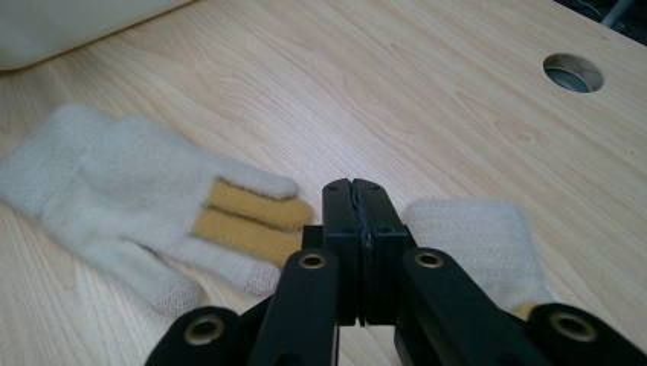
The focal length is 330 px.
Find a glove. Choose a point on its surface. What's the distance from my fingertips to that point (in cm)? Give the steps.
Where the fingertips would meet: at (349, 202), depth ≈ 11.2 cm
Glove: at (136, 195), depth ≈ 20.1 cm
Ahead = object depth - fingertip depth = 20.1 - 11.2 = 8.9 cm
Right of the fingertips ≈ -12.3 cm
Down from the fingertips ≈ 0.2 cm
Straight-line distance = sqrt(ahead^2 + right^2 + down^2) = sqrt(8.9^2 + (-12.3)^2 + 0.2^2) = 15.2 cm
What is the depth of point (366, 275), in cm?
7.7
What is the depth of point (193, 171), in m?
0.207
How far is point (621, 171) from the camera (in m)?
0.237
